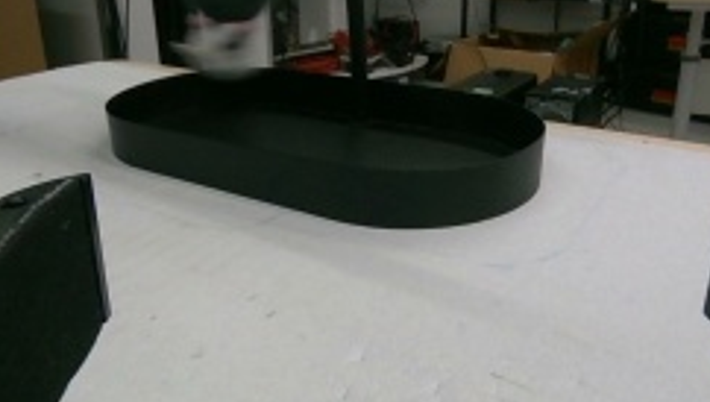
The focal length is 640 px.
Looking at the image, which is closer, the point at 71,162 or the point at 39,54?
the point at 71,162

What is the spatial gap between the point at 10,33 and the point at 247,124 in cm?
183.6

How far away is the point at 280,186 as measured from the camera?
0.328 meters

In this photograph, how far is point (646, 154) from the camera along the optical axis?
394 mm

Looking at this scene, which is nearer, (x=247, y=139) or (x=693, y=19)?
(x=247, y=139)

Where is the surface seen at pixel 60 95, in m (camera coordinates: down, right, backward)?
(-0.098, -0.274, -0.580)

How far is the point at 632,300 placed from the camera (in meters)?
0.247

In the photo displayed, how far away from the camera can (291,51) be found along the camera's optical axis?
3.142 metres

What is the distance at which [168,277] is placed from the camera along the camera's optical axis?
0.885ft

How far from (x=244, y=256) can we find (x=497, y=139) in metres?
0.197

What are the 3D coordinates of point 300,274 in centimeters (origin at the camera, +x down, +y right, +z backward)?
(3.1, -2.3, -27.1)

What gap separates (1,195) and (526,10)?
327.8 centimetres

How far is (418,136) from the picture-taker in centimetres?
43.3

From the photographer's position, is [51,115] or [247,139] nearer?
[247,139]

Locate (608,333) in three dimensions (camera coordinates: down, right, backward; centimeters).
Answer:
(4.6, 8.9, -22.9)

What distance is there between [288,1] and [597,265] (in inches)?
124.25

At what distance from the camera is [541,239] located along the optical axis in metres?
0.295

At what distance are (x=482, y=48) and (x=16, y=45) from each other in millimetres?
1791

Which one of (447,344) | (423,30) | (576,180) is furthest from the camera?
(423,30)

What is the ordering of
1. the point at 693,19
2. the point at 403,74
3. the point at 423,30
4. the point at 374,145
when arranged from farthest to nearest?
the point at 423,30 → the point at 403,74 → the point at 693,19 → the point at 374,145

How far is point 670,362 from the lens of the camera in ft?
0.699

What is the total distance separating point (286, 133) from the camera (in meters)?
0.446

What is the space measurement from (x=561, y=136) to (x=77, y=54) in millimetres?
2271
